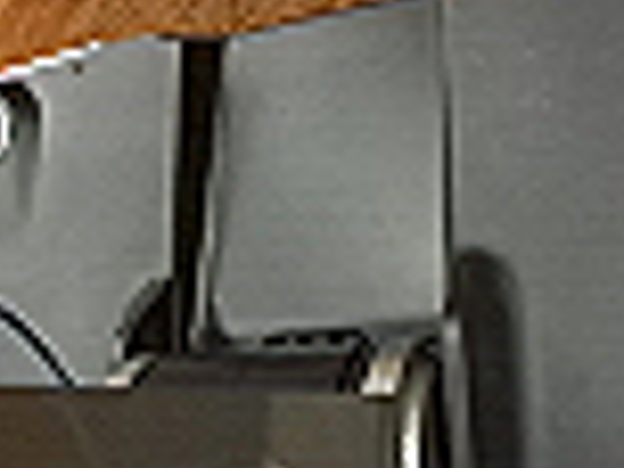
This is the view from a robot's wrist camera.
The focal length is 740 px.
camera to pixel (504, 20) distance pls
Approximately 43.9 centimeters.
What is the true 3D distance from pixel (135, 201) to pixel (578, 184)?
Approximately 29.2 centimeters.
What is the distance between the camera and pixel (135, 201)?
Approximately 52.0 centimeters.
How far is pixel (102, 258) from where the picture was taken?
Approximately 52.1 centimeters.
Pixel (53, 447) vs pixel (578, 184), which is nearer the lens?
Pixel (53, 447).
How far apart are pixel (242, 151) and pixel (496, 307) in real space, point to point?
Approximately 22.1 centimeters.
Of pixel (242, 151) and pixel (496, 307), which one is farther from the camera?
Pixel (242, 151).
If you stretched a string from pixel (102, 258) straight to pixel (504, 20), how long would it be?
Approximately 30.7 centimeters.
